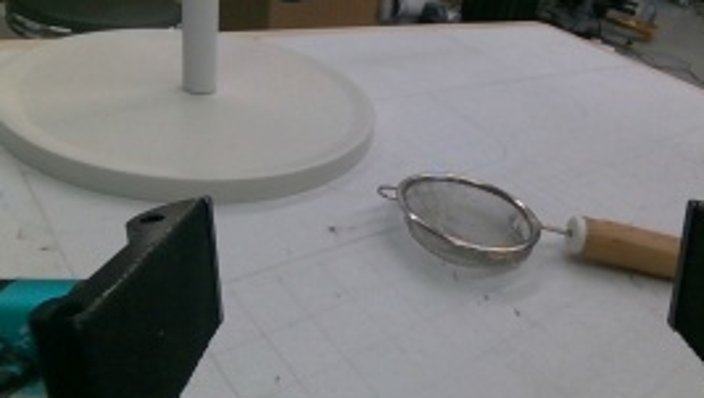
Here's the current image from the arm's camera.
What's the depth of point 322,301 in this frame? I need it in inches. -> 8.8 in.
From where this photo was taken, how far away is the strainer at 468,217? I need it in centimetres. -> 29.2 cm.
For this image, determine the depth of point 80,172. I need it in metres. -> 0.261 m.
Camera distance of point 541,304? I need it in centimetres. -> 24.2 cm.
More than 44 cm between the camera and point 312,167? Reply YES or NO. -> NO.
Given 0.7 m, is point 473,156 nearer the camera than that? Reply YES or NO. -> YES.
